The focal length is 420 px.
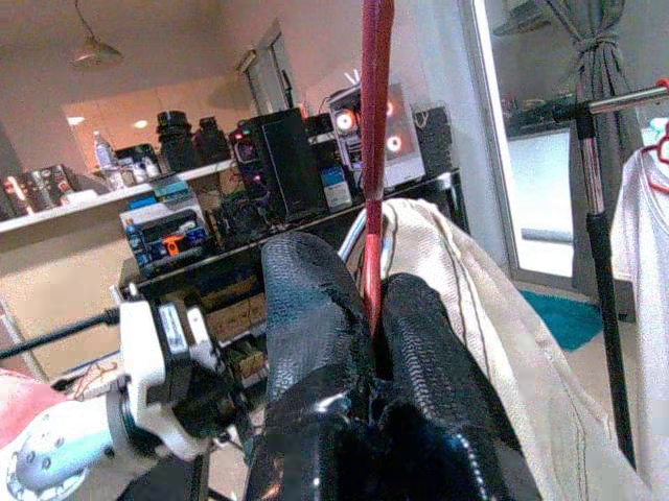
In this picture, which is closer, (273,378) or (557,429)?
(273,378)

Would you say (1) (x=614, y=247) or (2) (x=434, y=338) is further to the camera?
(1) (x=614, y=247)

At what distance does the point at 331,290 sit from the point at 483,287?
0.07 metres

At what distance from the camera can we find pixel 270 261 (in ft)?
0.27

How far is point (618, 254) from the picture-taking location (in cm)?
65.5

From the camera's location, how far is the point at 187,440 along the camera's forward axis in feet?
0.73

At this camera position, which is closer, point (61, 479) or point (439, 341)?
point (439, 341)

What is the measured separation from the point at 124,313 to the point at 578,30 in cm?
154.1

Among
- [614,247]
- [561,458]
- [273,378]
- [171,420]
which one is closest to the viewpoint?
[273,378]

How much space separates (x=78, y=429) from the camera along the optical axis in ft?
0.76

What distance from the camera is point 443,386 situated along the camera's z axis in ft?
0.20

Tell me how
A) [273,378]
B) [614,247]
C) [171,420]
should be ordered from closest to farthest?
[273,378]
[171,420]
[614,247]

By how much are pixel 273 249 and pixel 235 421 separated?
7.15 inches

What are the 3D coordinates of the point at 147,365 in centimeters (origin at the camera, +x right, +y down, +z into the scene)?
(-8.4, 5.3, 19.4)

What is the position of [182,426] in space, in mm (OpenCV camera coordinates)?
(-78, 92, 221)

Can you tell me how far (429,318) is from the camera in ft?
0.24

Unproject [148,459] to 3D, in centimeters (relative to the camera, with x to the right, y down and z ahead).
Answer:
(-10.3, 11.8, 24.1)

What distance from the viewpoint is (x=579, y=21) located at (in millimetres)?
1283

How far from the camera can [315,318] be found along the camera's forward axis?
0.216ft

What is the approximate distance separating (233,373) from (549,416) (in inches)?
6.68

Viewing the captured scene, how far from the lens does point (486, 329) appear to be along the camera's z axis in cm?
11.4

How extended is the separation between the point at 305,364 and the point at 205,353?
0.17 metres
